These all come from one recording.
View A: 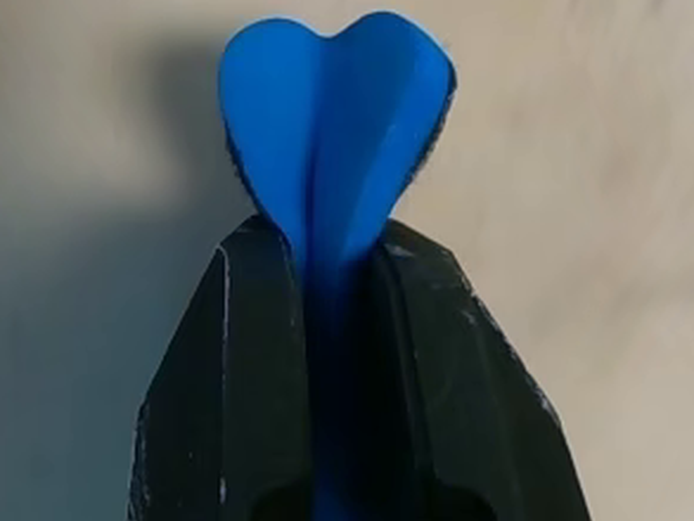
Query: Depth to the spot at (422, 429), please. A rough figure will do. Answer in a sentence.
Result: The spot at (422, 429) lies at roughly 8 cm from the camera.
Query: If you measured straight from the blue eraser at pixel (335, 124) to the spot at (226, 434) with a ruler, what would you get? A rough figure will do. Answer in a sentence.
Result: The distance separating the blue eraser at pixel (335, 124) and the spot at (226, 434) is roughly 4 cm.
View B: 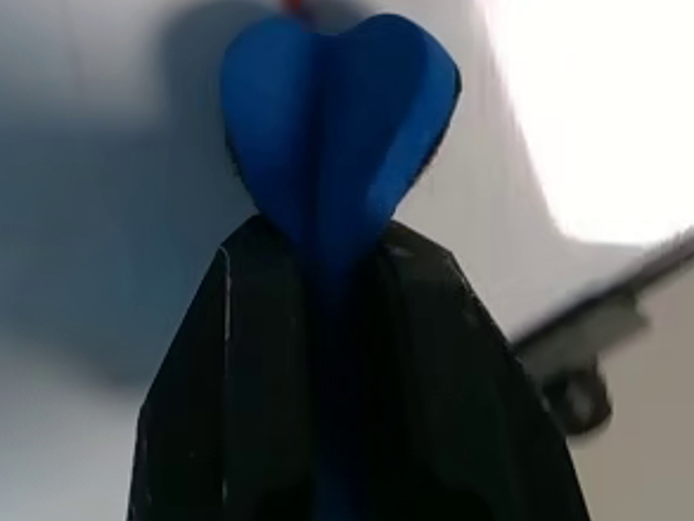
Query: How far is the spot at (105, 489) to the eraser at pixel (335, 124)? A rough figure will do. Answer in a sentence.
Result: From the spot at (105, 489) to the eraser at pixel (335, 124) it is 7 cm.
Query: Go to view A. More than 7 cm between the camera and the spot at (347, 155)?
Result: yes
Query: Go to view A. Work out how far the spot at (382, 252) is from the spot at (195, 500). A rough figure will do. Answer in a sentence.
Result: The vector from the spot at (382, 252) to the spot at (195, 500) has a length of 4 cm.
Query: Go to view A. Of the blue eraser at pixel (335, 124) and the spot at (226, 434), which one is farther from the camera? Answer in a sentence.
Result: Looking at the spot at (226, 434) and the blue eraser at pixel (335, 124), the one further back is the blue eraser at pixel (335, 124).
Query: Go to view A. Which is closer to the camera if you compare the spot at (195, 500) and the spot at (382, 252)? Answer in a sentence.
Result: Out of the spot at (195, 500) and the spot at (382, 252), closest to the camera is the spot at (195, 500).
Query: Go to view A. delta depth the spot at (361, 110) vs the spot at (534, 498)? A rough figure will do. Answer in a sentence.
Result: Seen from the camera, the spot at (361, 110) lies further off than the spot at (534, 498) by about 3 cm.
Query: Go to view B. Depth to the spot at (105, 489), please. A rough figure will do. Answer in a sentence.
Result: The depth of the spot at (105, 489) is 15 cm.
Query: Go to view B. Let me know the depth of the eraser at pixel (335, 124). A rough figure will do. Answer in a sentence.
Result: The eraser at pixel (335, 124) sits 12 cm from the camera.
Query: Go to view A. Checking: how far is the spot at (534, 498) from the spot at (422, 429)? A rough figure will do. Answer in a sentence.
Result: The spot at (534, 498) and the spot at (422, 429) are 1 cm apart.
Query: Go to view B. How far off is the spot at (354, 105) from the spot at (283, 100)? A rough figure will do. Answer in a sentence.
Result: The direct distance between the spot at (283, 100) and the spot at (354, 105) works out to 1 cm.
